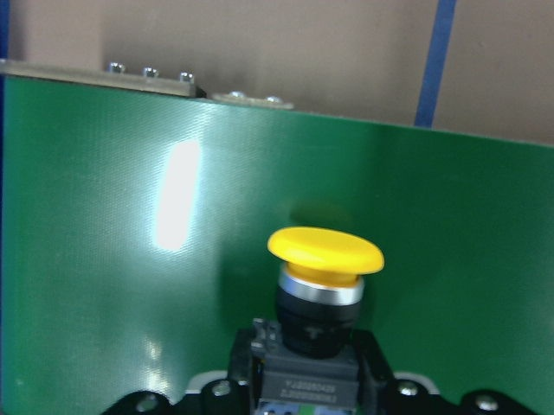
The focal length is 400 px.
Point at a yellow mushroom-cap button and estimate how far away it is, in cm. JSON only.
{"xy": [324, 257], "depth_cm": 13.4}
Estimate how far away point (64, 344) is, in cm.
17.5
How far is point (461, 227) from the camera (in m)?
0.17
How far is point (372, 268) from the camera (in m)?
0.14
